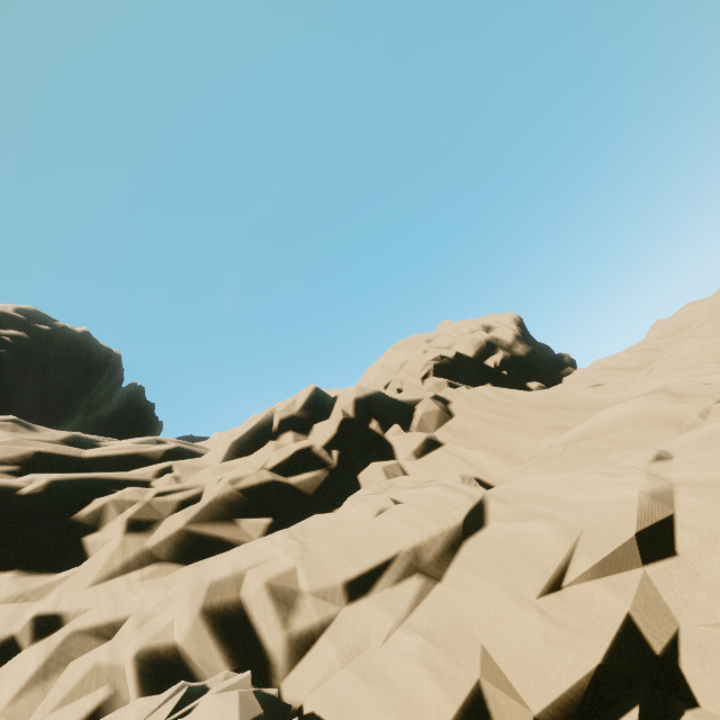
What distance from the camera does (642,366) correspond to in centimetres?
1780

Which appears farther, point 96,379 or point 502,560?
point 96,379

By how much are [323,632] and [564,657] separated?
3.62m

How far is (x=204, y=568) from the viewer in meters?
7.95

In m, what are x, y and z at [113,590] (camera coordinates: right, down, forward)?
(-5.65, 5.27, 8.24)

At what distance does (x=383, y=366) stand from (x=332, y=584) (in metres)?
14.8

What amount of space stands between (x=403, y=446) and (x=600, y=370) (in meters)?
13.7

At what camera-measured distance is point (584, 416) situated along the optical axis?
10734 millimetres

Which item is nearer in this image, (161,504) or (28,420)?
(161,504)

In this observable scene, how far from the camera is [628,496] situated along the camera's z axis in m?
5.40

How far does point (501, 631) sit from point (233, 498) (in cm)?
791

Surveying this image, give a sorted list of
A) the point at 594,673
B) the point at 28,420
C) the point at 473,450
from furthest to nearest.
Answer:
the point at 28,420 → the point at 473,450 → the point at 594,673

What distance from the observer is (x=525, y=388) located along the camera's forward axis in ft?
62.2

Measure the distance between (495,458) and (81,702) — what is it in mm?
10479

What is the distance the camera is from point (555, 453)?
9.70 metres

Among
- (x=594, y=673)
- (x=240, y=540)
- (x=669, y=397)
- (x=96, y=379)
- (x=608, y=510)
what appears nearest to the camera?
(x=594, y=673)

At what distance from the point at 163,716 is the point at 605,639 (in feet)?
17.6

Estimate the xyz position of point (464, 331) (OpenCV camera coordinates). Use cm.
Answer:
(681, -188, 2355)

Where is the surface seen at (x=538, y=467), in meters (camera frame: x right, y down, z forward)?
(4.86, 2.93, 9.82)

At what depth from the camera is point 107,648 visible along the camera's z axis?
21.6ft

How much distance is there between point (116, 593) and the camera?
8.12m

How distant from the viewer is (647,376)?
16125 mm
